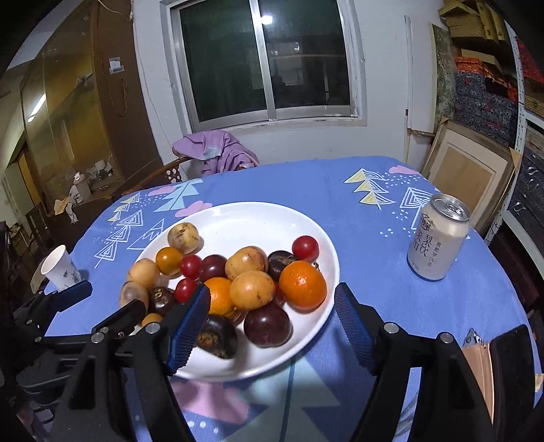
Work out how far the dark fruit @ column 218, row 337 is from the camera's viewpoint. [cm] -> 14.7cm
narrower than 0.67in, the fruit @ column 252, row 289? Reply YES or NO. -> NO
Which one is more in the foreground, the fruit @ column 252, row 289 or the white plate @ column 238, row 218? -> the fruit
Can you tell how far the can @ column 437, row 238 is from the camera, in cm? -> 16.8cm
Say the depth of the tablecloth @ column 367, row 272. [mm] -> 230mm
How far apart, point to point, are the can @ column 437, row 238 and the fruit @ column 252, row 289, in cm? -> 19.0cm
